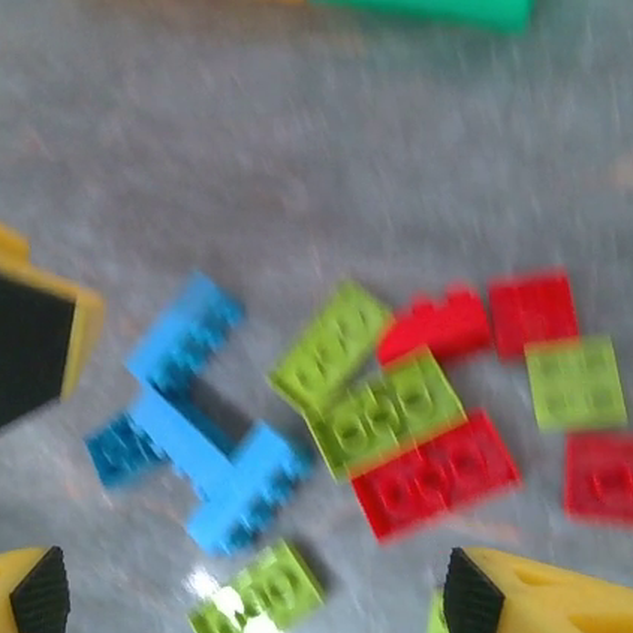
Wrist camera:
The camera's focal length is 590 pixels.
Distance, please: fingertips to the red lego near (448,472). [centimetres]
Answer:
Approximately 17.1 centimetres
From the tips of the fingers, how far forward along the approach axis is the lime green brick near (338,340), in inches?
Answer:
Approximately 7.5 inches
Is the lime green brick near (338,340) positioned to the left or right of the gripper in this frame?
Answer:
Right
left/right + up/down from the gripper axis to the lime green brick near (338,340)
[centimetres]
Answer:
Right by 4.1 centimetres, down by 4.6 centimetres
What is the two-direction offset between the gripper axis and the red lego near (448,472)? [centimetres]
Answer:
Right by 8.1 centimetres, down by 7.8 centimetres
